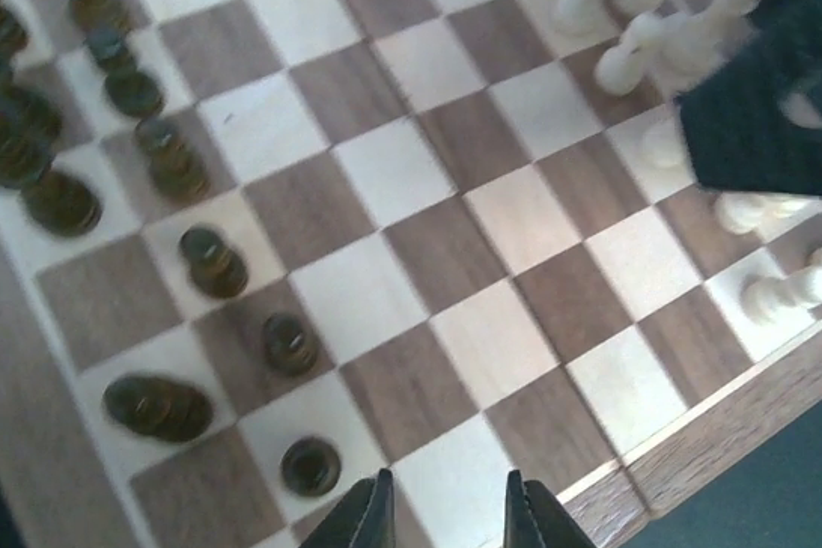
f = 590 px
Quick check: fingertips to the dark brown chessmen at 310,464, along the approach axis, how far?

About 0.044 m.

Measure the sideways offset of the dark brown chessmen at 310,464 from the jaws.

Best guess: 0.036 m left.

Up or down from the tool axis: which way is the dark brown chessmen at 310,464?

Shift down.

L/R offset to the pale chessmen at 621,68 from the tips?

It's 0.056 m right.

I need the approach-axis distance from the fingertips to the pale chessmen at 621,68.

It's 0.142 m.

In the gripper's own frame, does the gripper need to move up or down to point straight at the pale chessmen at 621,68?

It's up in the gripper's frame.

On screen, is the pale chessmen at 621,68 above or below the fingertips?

The pale chessmen at 621,68 appears above the fingertips in the camera image.

